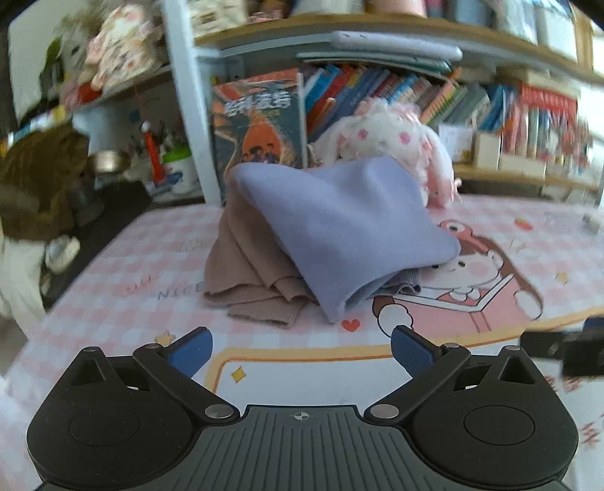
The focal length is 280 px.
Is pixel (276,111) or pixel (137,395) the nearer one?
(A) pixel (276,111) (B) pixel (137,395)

(B) pixel (137,395)

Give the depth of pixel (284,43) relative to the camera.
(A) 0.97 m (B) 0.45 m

(B) 0.45 m

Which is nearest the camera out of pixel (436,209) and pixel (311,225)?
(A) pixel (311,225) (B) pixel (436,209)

(A) pixel (311,225)

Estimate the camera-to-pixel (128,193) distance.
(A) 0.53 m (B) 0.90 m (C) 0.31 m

(A) 0.53 m

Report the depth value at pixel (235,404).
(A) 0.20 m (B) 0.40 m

(A) 0.20 m

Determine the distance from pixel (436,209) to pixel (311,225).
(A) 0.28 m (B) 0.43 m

(A) 0.28 m

